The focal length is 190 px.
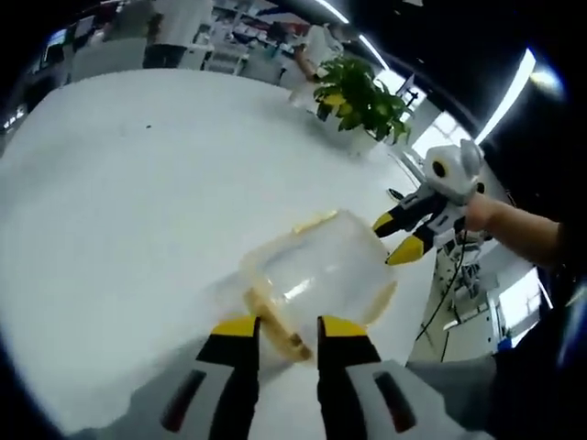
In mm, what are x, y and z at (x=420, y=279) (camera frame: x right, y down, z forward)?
(331, 133, 402)

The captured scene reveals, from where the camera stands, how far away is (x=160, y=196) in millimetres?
200

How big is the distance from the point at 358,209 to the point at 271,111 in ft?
1.403

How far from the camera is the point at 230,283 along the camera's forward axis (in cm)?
18.8

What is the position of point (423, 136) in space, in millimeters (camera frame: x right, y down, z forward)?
(3573, -2459, 3897)

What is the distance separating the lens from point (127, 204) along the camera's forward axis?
16.7cm

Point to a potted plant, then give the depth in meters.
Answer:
(362, 96), 0.460 meters

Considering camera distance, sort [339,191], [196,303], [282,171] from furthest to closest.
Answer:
[339,191] > [282,171] > [196,303]

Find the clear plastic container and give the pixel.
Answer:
(321, 275)

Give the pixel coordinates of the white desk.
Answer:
(119, 202)

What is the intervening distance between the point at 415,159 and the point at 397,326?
4.989 m

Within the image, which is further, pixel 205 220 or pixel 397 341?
pixel 397 341

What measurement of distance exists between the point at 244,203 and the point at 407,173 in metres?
1.401

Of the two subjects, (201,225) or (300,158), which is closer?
(201,225)

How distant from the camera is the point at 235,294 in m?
0.183

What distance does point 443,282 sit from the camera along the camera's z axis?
8.152 ft

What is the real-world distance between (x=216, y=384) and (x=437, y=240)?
242 millimetres

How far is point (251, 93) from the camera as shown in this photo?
23.84 inches

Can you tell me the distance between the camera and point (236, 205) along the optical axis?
9.94 inches

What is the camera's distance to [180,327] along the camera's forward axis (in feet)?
0.445
